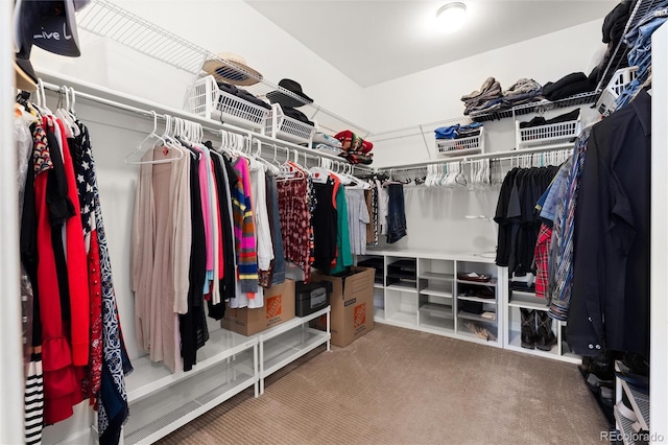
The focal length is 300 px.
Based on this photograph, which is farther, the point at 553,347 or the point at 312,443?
the point at 553,347

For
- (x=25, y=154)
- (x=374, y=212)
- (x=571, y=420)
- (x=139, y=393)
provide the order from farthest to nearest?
(x=374, y=212) > (x=571, y=420) > (x=139, y=393) > (x=25, y=154)

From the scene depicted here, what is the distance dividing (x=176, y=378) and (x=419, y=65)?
3591 millimetres

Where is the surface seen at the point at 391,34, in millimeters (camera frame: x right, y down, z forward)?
(536, -1734, 2775)

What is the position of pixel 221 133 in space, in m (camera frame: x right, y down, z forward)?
(-0.70, -0.56, 1.88)

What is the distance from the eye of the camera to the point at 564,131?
8.08ft

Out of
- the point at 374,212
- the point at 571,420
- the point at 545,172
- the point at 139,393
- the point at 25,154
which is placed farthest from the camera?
the point at 374,212

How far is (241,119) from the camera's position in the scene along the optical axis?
2.01 meters

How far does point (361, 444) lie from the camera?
1.53 meters

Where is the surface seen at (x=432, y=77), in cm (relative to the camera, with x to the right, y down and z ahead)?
(112, -165, 341)

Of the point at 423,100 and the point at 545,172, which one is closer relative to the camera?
the point at 545,172

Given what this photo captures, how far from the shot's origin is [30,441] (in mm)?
927

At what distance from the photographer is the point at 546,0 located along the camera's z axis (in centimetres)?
237

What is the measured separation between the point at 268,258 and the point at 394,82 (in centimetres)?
294

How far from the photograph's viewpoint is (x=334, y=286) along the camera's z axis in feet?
8.69

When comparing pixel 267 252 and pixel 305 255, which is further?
pixel 305 255

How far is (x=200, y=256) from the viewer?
142cm

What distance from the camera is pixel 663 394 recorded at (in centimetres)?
65

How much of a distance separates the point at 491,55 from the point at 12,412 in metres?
3.90

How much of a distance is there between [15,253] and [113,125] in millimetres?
1645

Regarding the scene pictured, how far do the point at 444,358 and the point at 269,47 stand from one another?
2992 mm

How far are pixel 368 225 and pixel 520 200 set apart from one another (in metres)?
1.30

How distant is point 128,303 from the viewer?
66.6 inches
